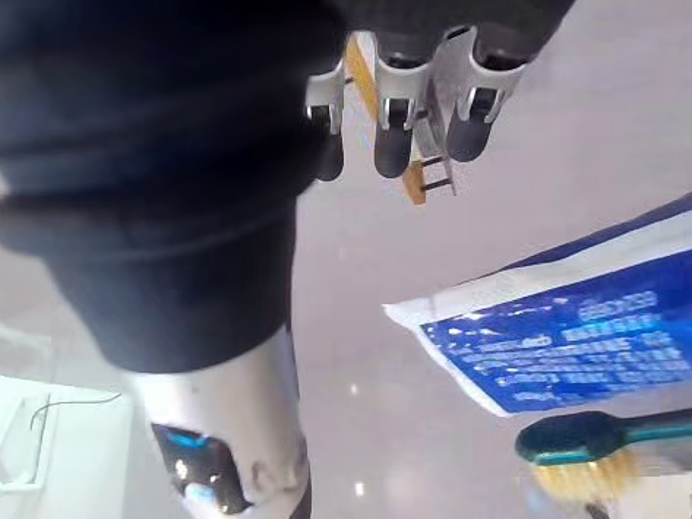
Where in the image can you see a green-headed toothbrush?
(623, 434)

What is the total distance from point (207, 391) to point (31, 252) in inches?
1.45

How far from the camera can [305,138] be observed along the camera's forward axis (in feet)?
0.218

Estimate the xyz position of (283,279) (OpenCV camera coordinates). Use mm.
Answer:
(-12, 4, 82)

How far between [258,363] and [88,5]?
0.060m

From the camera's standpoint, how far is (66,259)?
6.0 cm

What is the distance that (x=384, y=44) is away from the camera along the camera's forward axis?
13.6cm

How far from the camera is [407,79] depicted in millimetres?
156

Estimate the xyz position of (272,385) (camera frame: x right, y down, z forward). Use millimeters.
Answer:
(-15, 25, 86)

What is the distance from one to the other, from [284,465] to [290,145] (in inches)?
2.67

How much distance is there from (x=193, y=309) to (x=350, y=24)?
0.171 feet

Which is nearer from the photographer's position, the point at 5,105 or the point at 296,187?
the point at 5,105

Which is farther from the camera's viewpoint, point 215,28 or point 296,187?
point 296,187

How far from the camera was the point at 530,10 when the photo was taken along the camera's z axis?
0.080 metres

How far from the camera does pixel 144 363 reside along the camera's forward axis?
7.1 centimetres

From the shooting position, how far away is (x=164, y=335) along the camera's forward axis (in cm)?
7.0

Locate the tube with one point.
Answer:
(623,331)

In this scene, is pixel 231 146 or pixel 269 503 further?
pixel 269 503

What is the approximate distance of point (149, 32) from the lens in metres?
0.044
